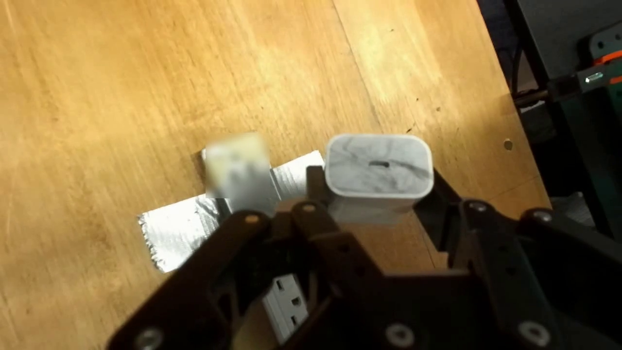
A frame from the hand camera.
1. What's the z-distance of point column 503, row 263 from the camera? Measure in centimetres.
8.6 centimeters
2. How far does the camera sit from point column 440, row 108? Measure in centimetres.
34.0 centimeters
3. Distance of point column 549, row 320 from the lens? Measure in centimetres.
7.0 centimeters
